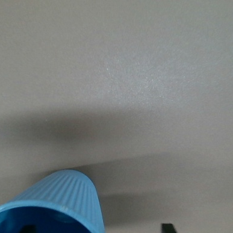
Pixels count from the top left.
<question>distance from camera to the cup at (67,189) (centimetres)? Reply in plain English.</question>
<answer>The camera is 15.5 cm from the cup at (67,189).</answer>
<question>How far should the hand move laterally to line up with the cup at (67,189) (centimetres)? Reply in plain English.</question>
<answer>2.0 cm left, roughly.</answer>
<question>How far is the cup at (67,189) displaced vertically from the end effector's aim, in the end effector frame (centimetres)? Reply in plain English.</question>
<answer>3.1 cm up relative to the gripper axis.</answer>
